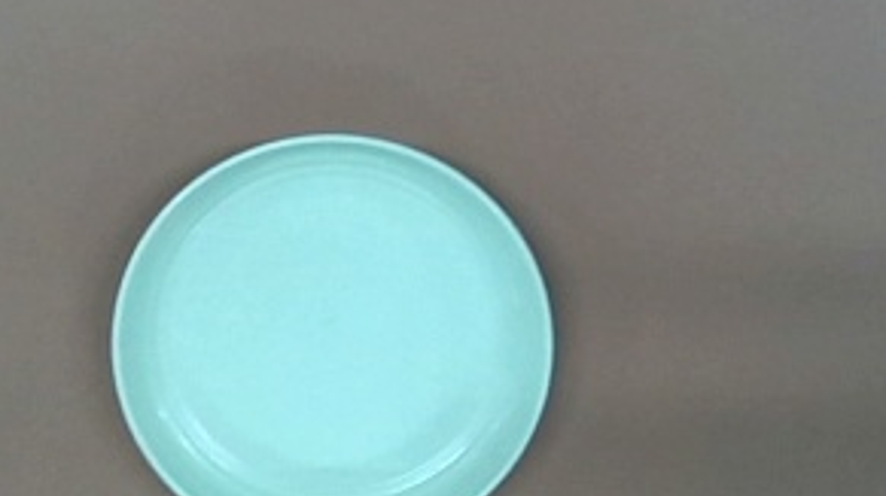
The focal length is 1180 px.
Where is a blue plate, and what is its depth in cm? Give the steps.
Position in the image: (330, 345)
Edges: (114, 345), (552, 345)
Apparent span = 552 − 114 = 438 px
Physical span ≈ 19.9 cm
Distance from the camera = focal length × physical span ÷ apparent span = 1180 × 19.9 ÷ 438 = 53.6 cm
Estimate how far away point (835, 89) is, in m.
0.531
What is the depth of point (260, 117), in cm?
53.7
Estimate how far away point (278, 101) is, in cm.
53.6
